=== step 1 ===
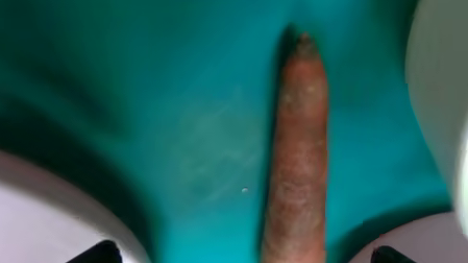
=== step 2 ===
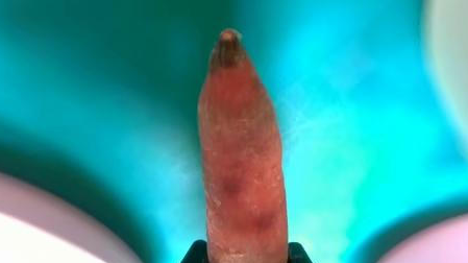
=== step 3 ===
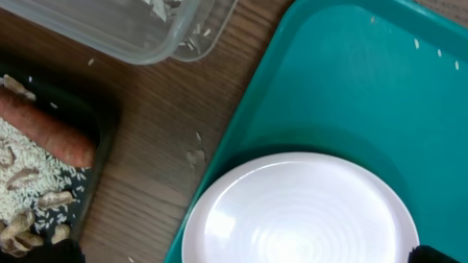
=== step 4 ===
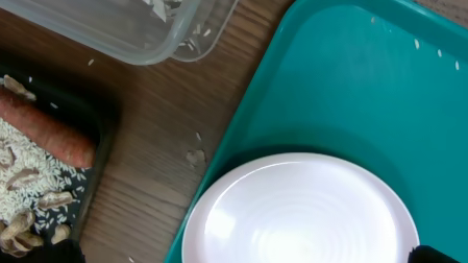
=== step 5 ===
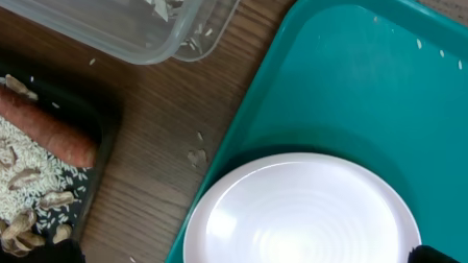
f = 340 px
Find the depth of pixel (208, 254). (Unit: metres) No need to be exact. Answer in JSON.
{"value_m": 0.29}
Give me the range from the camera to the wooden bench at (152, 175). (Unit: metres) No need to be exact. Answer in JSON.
{"value_m": 0.29}
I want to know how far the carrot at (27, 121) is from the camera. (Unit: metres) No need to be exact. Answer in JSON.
{"value_m": 0.26}
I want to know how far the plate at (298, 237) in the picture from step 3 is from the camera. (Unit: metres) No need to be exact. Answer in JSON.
{"value_m": 0.28}
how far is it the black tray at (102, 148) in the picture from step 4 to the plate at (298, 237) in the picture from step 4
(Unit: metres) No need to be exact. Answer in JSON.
{"value_m": 0.17}
